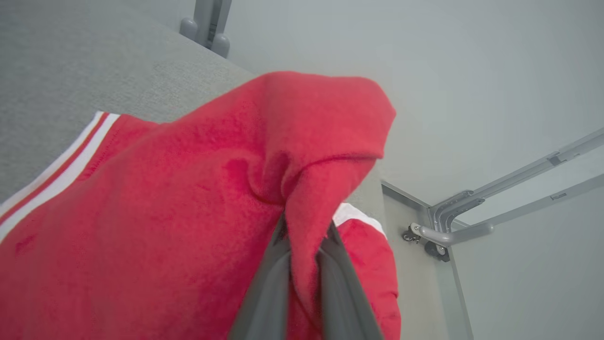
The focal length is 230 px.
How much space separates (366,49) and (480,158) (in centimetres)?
47.8

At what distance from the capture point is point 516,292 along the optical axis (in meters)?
0.538

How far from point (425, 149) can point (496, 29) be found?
0.332m

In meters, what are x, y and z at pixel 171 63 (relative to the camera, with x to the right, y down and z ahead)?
(-0.148, -0.143, 0.264)

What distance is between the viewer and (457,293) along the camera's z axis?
2.270 feet

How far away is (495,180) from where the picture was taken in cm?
73.4

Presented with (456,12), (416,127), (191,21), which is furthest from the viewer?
(416,127)

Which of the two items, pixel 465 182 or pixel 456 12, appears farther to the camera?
pixel 465 182

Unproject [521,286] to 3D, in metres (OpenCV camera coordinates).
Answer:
(0.531, 0.239, 0.535)

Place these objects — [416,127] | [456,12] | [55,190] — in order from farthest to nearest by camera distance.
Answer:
[416,127], [456,12], [55,190]

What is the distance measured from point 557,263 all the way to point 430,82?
511 millimetres

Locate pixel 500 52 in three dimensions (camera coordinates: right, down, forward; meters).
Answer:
(0.439, -0.295, 0.488)

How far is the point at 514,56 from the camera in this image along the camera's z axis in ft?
1.602

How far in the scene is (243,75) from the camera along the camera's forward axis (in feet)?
1.063

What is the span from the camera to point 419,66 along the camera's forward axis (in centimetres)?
54.6

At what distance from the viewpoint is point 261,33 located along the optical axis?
0.542m

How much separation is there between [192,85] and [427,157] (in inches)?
27.87

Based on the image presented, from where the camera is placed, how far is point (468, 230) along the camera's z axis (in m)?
0.709

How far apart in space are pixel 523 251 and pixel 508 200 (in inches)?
10.37

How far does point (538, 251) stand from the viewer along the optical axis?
1.775 ft

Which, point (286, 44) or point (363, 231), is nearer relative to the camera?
point (363, 231)

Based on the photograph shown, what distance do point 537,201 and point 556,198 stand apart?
4.1 centimetres

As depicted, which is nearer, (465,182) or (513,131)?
(513,131)
